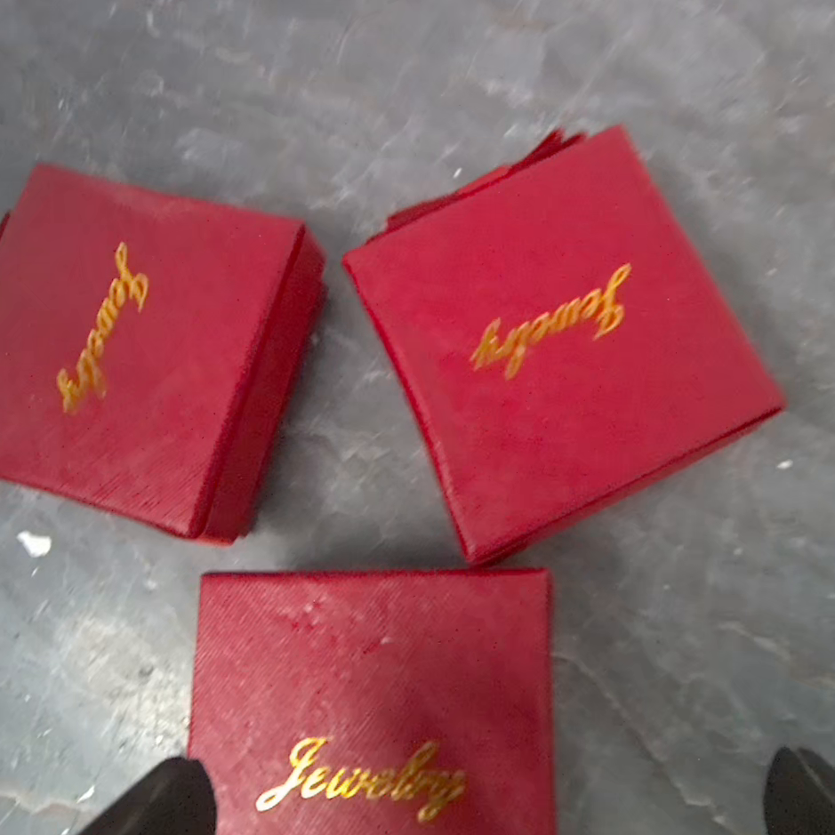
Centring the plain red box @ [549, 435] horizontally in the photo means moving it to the left.
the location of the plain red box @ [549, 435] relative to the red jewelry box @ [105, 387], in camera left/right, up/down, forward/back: 115 mm right, 12 mm down and 12 mm back
